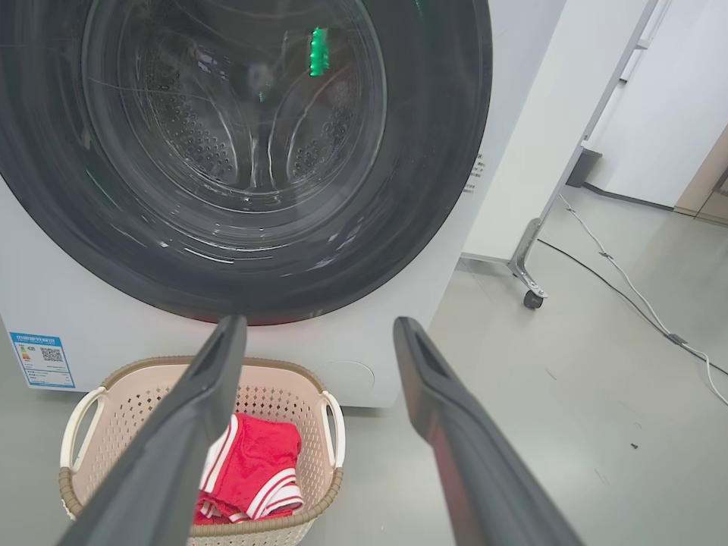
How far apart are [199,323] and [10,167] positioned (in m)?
0.262

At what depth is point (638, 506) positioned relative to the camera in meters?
0.635

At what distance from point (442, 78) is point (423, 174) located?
0.294 ft

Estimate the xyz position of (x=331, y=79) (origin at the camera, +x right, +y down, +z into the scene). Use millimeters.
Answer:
(-34, -201, 390)

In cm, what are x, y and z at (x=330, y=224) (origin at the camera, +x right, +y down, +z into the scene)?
(-3.9, -5.5, 42.9)

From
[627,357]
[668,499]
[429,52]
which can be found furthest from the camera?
[627,357]

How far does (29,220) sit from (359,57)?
1.295 feet

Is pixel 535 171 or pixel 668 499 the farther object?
pixel 535 171

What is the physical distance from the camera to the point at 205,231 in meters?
0.422

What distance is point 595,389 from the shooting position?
34.67 inches

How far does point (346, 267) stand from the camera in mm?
432

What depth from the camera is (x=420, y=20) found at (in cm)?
32.8

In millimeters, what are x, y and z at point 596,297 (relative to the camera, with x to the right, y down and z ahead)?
(802, 88, 1345)

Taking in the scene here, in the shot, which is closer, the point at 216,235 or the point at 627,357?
the point at 216,235

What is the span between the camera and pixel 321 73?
388 mm

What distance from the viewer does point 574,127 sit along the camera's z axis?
3.420ft

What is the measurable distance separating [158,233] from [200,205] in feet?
0.188

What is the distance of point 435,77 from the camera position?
1.160 ft

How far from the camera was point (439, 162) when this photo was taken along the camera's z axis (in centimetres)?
39.4

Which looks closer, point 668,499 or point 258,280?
point 258,280

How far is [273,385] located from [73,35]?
0.440m

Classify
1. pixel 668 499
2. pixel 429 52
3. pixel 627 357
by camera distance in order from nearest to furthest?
pixel 429 52
pixel 668 499
pixel 627 357

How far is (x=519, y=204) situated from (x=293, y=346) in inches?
34.92
